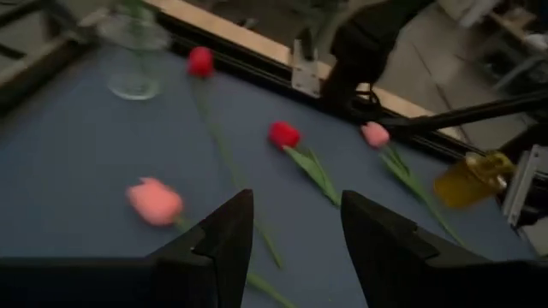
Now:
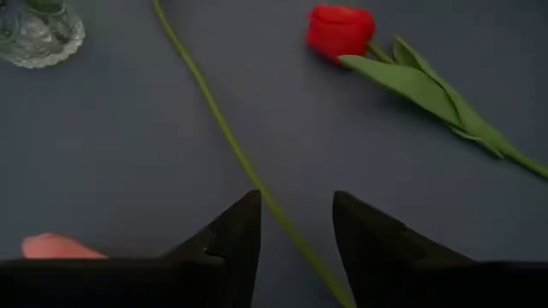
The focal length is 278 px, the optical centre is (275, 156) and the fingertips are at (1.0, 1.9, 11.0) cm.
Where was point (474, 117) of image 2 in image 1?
[331, 188]
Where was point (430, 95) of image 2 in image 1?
[316, 174]
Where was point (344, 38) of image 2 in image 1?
[287, 139]
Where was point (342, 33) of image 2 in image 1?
[286, 137]
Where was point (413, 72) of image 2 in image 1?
[312, 163]
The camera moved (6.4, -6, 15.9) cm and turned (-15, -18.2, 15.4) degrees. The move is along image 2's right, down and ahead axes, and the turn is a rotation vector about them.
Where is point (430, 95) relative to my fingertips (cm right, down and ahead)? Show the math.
Match in image 1: (316, 174)
Lens distortion: small
Corrected for the turn = (316, 174) rotated by (15, 18.2, -15.4) degrees = (409, 72)
Shift in y = 72 − 95 = -23 px
Pixels from centre = 72 − 156 = -84 px
Depth = (focal length × move down − pixels from centre × move ahead) ÷ shift = (278 × (-6) − (-84) × 15.9) ÷ (-23) = (-1668 − (-1335.6)) ÷ (-23) = -332.4 ÷ (-23) = 14.5 cm
Right of the camera = (x − centre x) × depth ÷ focal length = (430 − 275) × 14.5 ÷ 278 = 8.1 cm
Down from the camera = (y − centre y) × depth ÷ focal length = (95 − 156) × 14.5 ÷ 278 = -3.2 cm
From the fingertips = (right, down, depth) − fingertips = (8.1, -3.2, 14.5) − (1.0, 1.9, 11.0) = (7.1, -5.1, 3.5) cm
Between the fingers? no
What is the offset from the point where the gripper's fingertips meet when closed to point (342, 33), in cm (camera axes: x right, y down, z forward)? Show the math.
Match in image 1: (286, 137)
Lens distortion: small
Corrected for the turn = (286, 137) rotated by (15, 18.2, -15.4) degrees = (365, 42)
Shift in x = 365 − 342 = 23 px
Pixels from centre = 365 − 275 = 90 px
Depth = (focal length × move right − pixels from centre × move ahead) ÷ shift = (278 × 6.4 − 90 × 15.9) ÷ 23 = (1779.2 − 1431) ÷ 23 = 348.2 ÷ 23 = 15.1 cm
Right of the camera = (x − centre x) × depth ÷ focal length = (342 − 275) × 15.1 ÷ 278 = 3.6 cm
Down from the camera = (y − centre y) × depth ÷ focal length = (33 − 156) × 15.1 ÷ 278 = -6.7 cm
From the fingertips = (right, down, depth) − fingertips = (3.6, -6.7, 15.1) − (1.0, 1.9, 11.0) = (2.6, -8.6, 4.1) cm
Between the fingers? no
